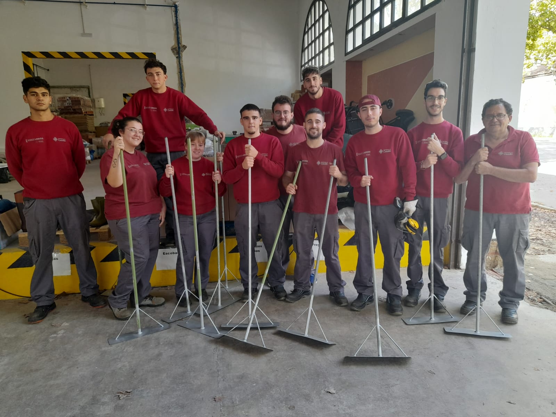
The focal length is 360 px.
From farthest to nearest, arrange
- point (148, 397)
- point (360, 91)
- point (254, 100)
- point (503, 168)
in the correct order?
point (254, 100)
point (360, 91)
point (503, 168)
point (148, 397)

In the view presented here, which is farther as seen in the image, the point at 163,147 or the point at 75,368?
the point at 163,147

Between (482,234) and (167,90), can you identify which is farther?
(167,90)

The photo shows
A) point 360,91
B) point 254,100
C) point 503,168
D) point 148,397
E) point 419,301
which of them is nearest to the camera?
point 148,397

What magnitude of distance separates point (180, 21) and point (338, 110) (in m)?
7.35

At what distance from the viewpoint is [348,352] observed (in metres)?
2.42

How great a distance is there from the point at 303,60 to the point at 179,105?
295 inches

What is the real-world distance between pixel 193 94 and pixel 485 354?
8.80m

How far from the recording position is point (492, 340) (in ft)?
8.30

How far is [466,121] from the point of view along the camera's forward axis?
344cm

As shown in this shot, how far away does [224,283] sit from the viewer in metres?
3.58

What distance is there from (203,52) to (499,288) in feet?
28.1

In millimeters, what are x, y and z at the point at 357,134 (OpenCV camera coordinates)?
(622, -581, 2836)

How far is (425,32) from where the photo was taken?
4707 mm

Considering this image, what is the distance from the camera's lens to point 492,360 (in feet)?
7.54

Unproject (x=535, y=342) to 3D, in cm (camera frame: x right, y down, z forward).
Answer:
(178, 92, 250)

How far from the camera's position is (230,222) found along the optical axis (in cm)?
394

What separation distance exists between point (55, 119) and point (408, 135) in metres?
2.84

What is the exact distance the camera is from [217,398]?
2.00 metres

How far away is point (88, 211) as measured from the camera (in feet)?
14.4

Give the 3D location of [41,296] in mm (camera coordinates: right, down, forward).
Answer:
(-1907, 708, 2920)

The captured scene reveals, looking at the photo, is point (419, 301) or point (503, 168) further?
point (419, 301)

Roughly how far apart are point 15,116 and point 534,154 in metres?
10.4
